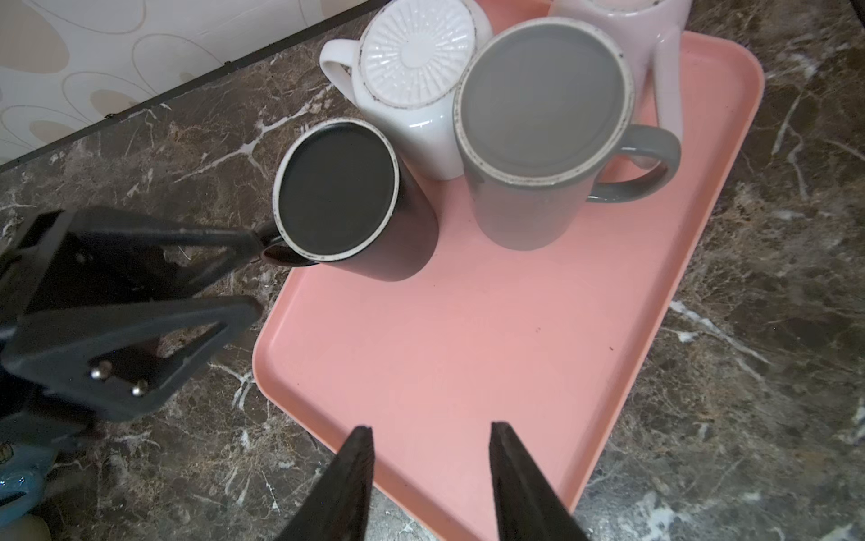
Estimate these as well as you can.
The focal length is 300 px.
Q1. Which direction and how far sideways to align the fingertips with the black mug seen at (x=356, y=206)?
A1. left by 3.9 cm

Q2. Give the along-axis distance from the fingertip plane to the black mug seen at (x=356, y=206).
A2. ~10.1 cm

Q3. up or down in the picture so the gripper points at the grey mug seen at (x=543, y=122)
A3. up

Q4. teleop check: sideways distance from claw to the grey mug seen at (x=543, y=122)?
A4. right by 5.0 cm

Q5. Need to know: does aligning with the pink tray seen at (x=467, y=374) require a leftward move of the jaws? Reply YES or NO.
A5. NO

